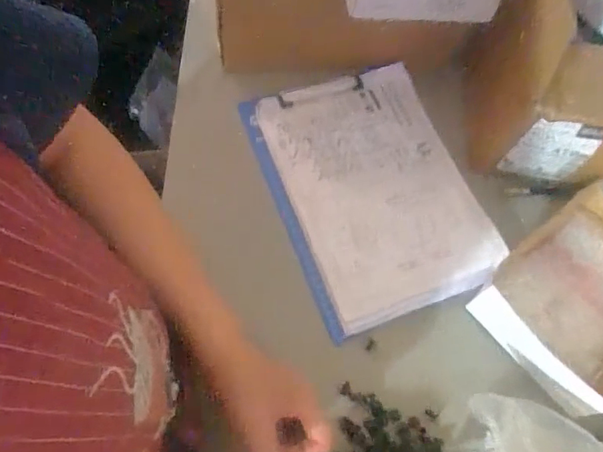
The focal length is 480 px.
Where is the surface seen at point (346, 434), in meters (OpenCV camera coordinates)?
(0.044, 0.203, 0.467)

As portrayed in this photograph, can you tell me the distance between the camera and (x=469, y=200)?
0.564m

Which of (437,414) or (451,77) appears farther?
(451,77)

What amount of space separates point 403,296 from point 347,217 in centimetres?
10.7

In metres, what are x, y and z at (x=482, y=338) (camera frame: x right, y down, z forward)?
(0.194, 0.120, 0.514)

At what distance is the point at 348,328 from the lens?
1.654 ft

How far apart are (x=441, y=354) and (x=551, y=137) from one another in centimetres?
25.9

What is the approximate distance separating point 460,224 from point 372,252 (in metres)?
0.109

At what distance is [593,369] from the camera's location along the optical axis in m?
0.509

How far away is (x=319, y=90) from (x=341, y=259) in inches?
8.75

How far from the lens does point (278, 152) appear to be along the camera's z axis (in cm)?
56.7

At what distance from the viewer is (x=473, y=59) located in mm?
601

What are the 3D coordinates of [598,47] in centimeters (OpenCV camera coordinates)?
(33.4, -20.1, 54.2)

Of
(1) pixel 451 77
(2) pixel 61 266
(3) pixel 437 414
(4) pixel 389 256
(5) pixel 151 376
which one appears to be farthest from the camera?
(1) pixel 451 77

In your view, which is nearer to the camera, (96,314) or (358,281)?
(96,314)

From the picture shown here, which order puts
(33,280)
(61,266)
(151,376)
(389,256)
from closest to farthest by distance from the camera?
(33,280)
(61,266)
(151,376)
(389,256)

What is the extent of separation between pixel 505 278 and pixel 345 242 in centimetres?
17.8

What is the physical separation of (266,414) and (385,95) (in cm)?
41.7

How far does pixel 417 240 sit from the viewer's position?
55.2 cm

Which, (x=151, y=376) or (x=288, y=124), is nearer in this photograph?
(x=151, y=376)

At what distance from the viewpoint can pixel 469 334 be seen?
0.515m

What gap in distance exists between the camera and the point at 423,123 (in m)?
0.599

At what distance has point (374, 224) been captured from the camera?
555 millimetres
